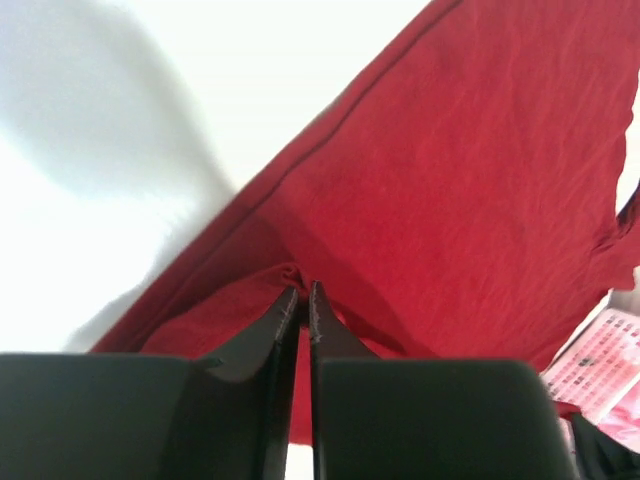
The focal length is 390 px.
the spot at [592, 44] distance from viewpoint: 241 mm
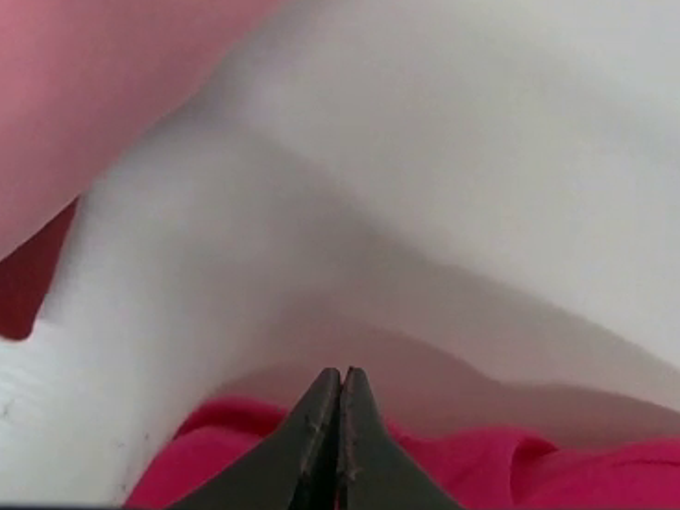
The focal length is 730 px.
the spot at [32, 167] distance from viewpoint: 136 mm
